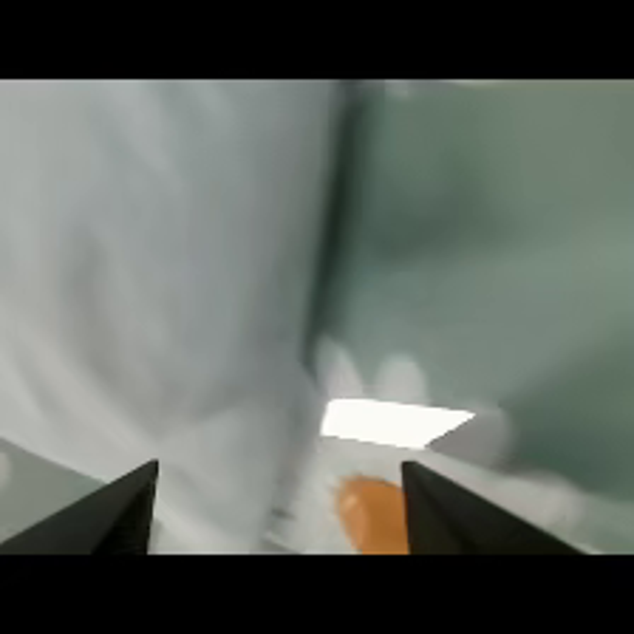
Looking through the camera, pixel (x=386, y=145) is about 0.14 metres away.
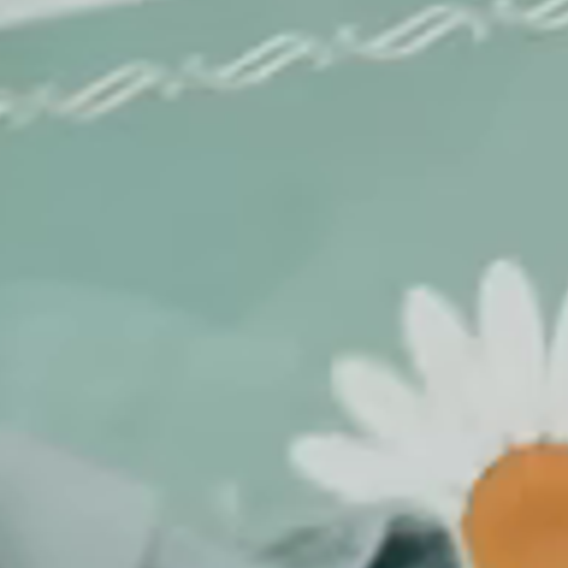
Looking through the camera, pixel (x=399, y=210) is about 0.33 metres away.
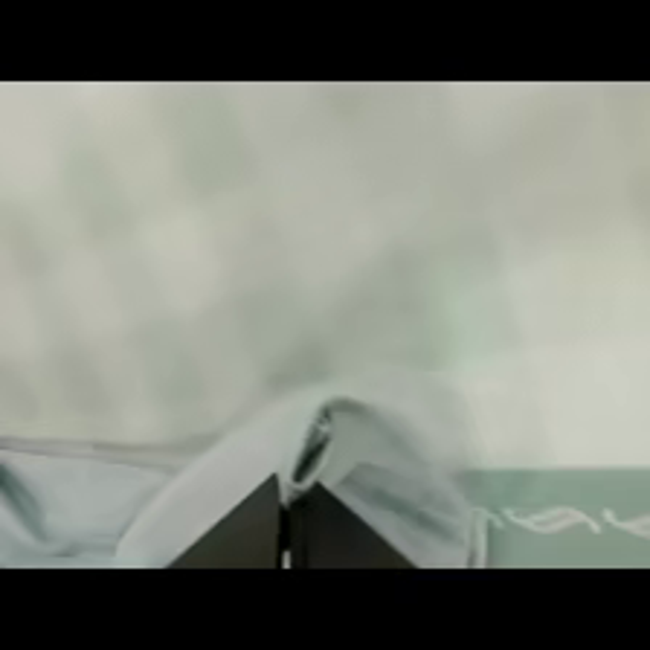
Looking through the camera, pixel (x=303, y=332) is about 0.28 metres away.
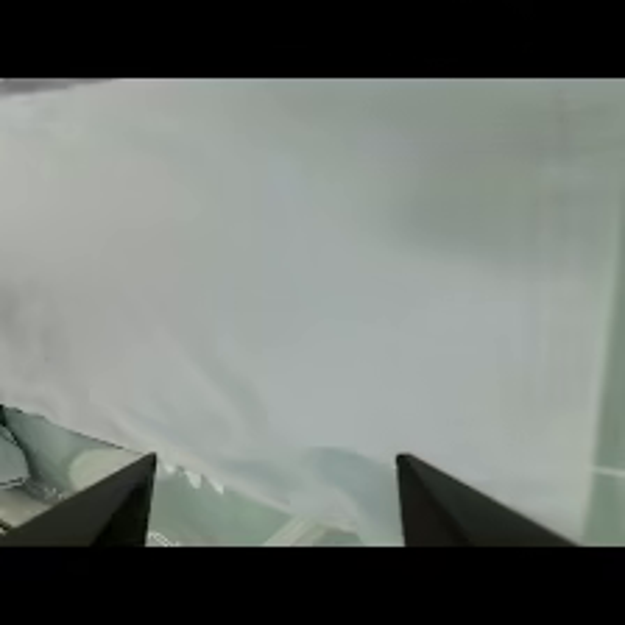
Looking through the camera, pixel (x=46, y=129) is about 0.32 metres away.
